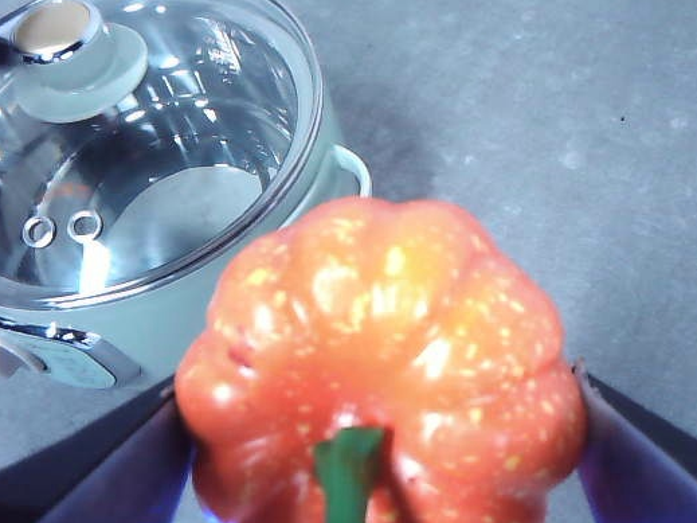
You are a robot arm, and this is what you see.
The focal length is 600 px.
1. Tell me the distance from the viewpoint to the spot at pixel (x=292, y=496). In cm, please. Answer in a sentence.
Along the camera's viewing axis, the spot at pixel (x=292, y=496) is 11.4 centimeters out.
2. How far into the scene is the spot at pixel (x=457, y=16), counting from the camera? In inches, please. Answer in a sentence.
The spot at pixel (x=457, y=16) has a depth from the camera of 21.6 inches.
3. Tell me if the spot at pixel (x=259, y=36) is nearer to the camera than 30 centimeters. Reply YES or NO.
NO
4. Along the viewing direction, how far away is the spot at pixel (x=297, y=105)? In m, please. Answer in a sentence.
Looking through the camera, the spot at pixel (x=297, y=105) is about 0.354 meters away.
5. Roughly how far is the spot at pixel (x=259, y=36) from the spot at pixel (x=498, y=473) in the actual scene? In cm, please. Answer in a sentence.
From the spot at pixel (x=259, y=36) to the spot at pixel (x=498, y=473) it is 33.7 centimeters.
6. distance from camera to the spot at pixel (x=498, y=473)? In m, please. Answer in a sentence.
The estimated depth of the spot at pixel (x=498, y=473) from the camera is 0.104 meters.
